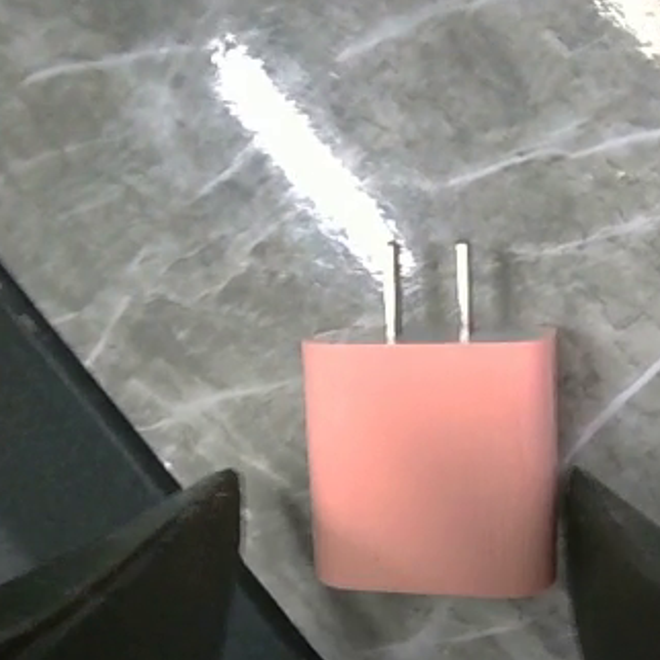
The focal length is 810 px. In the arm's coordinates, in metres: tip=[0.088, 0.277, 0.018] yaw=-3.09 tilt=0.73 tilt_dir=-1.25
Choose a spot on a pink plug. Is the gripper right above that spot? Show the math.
Pink plug: at (429, 460)
Where the gripper would land: (398, 492)
Error right in the image ≈ 0.010 m
Error up in the image ≈ 0.011 m
Image right, in the arm's axes = (cos(yaw), sin(yaw)) = (cos(-3.09), sin(-3.09)) = (-0.999, -0.052)
Image up, in the arm's axes = (-sin(yaw), cos(yaw)) = (0.052, -0.999)
Move = error right × image right + error up × image up = 0.010 × (-0.999, -0.052) + 0.011 × (0.052, -0.999) = (-0.009, -0.012) m
Goal = tip + move = (0.088, 0.277) + (-0.009, -0.012) = (0.079, 0.265) m
Length of the move = √((-0.009)² + (-0.012)²) = 0.015 m
Lined up (within 0.02 m)? 0.015 < 0.02, so yes
